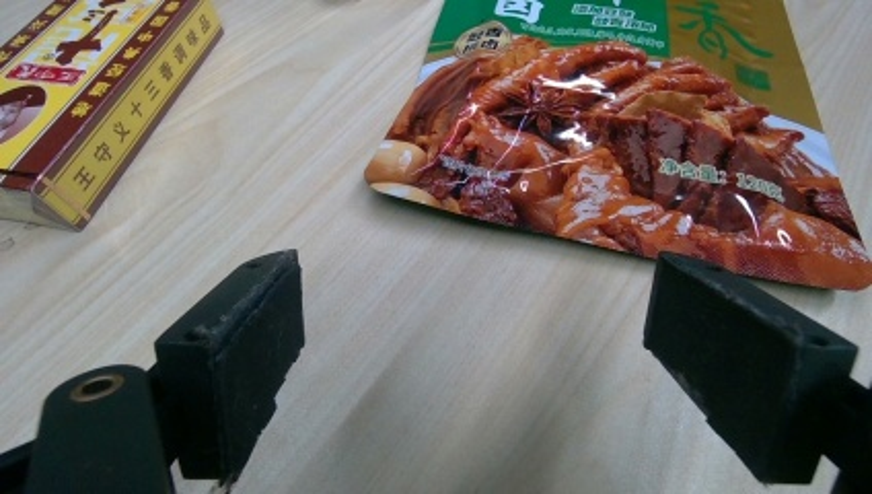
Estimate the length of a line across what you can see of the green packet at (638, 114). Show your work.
Actual span ≈ 15.8 cm
Edge pixels: (420, 75), (826, 149)
Span in the image = √((826 − 420)² + (149 − 75)²) = 413 px
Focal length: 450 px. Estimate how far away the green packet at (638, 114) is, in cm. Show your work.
Distance from the camera = focal length × actual span / span in the image = 450 × 15.8 / 413 = 17.2 cm
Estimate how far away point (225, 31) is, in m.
0.217
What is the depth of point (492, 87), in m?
0.178
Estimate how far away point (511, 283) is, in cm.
14.2
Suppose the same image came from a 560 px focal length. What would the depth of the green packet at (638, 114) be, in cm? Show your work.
Distance from the camera = focal length × actual span / span in the image = 560 × 15.8 / 413 = 21.4 cm
